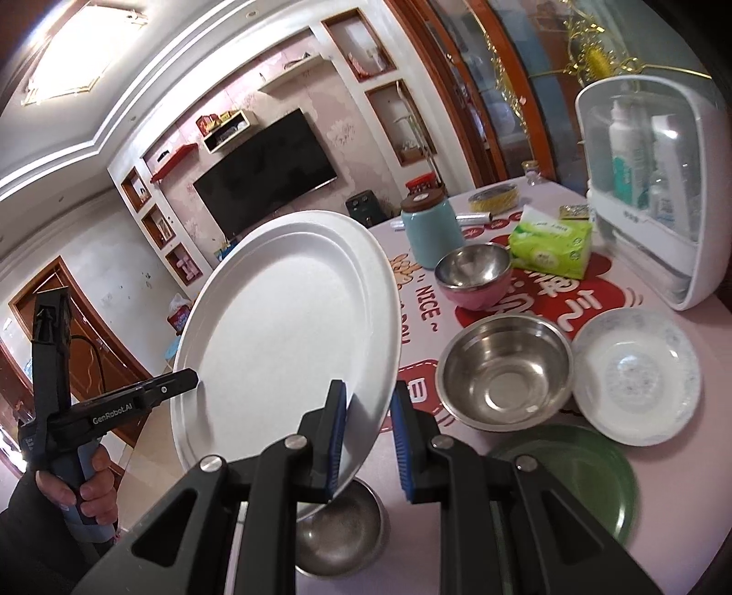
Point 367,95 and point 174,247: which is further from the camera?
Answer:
point 174,247
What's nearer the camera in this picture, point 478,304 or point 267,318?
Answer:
point 267,318
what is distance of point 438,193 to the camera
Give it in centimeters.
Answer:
47.4
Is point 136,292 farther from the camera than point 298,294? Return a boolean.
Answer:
True
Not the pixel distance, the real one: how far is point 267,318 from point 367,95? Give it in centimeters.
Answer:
194.2
